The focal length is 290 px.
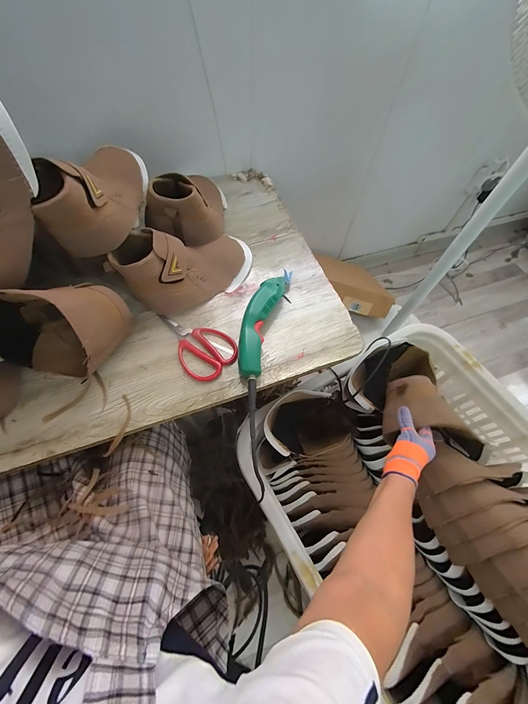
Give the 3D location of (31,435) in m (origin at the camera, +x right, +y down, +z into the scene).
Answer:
(-0.360, 0.129, 0.444)

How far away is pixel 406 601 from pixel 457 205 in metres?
1.51

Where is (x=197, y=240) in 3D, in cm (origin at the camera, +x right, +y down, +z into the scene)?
(-14.3, -24.0, 61.6)

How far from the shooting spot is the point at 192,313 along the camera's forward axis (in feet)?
1.84

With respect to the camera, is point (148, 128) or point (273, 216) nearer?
point (273, 216)

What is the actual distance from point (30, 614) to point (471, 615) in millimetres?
760

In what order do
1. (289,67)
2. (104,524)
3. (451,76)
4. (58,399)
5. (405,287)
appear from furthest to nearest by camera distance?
(405,287) → (451,76) → (289,67) → (58,399) → (104,524)

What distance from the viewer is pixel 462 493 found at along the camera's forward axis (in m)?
0.54

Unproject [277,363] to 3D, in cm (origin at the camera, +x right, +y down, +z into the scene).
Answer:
(2.5, 2.0, 51.6)

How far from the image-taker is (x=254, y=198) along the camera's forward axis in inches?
29.46

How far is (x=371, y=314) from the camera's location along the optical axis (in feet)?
3.69

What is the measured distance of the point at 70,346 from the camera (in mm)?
496

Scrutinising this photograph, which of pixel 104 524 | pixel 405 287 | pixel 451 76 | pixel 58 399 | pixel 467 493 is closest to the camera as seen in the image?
pixel 104 524

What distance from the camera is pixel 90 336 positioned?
414 millimetres

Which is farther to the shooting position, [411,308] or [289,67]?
[411,308]

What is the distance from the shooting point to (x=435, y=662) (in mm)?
533

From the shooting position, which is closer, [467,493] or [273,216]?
[467,493]

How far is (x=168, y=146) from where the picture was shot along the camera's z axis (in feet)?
2.73

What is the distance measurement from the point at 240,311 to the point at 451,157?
1.04 metres

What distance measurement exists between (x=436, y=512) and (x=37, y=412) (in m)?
0.74

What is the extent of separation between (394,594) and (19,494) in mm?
558

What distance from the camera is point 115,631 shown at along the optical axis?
209 mm

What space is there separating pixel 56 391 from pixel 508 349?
5.234 feet
